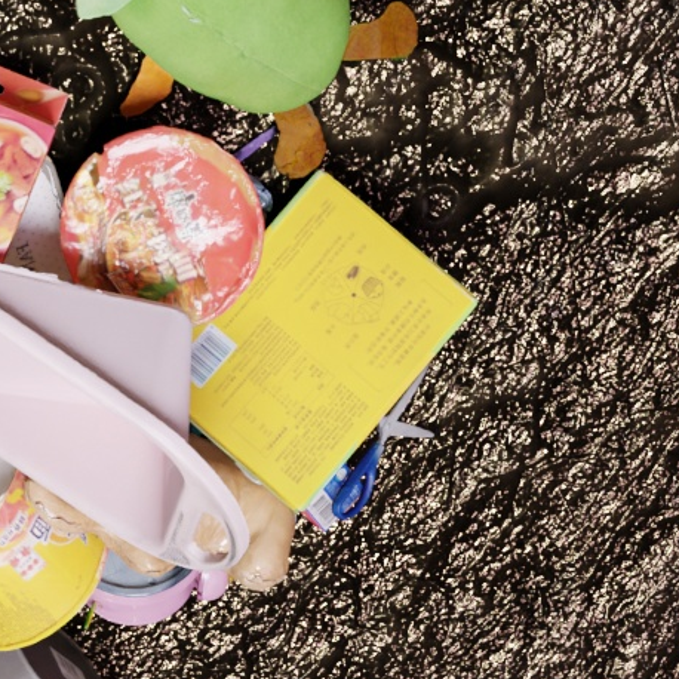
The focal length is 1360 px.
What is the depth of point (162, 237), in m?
0.901
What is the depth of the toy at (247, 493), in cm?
105.5
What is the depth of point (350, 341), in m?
0.998
